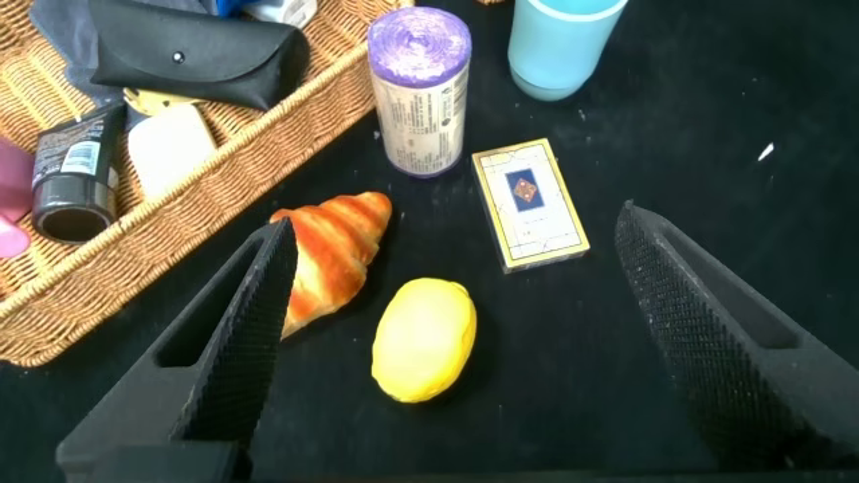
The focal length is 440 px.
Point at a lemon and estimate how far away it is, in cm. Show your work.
Pixel: (423, 338)
Opposite edges: (399, 402), (447, 281)
Apparent span = √((447 - 399)² + (402 - 281)²) = 130 px
Physical span ≈ 7.8 cm
Depth = focal length · physical span / apparent span = 440 · 7.8 / 130 = 26.4 cm
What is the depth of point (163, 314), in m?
0.32
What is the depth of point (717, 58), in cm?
39.0
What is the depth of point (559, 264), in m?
0.32
